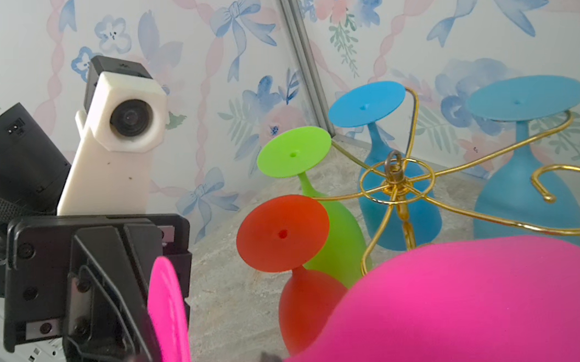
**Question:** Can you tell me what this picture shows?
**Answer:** Colourful stemmed cups hang upside down from a gold wire rack in front of flowery wallpaper, with a black and white device with a camera lens on the left and a large bright pink object in the foreground.

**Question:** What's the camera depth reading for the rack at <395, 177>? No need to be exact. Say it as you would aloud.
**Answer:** three hundred thirty-eight millimetres

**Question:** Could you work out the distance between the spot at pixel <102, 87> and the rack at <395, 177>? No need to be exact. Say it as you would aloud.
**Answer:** two hundred fifty-two millimetres

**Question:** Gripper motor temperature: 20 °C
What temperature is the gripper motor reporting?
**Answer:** The gripper motor is at 20 °C.

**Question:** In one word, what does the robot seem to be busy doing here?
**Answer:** Hanging

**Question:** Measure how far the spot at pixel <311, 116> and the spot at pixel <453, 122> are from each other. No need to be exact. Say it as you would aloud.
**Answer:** three hundred seventy-five millimetres

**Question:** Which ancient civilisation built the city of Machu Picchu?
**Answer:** Machu Picchu was built by the Inca.

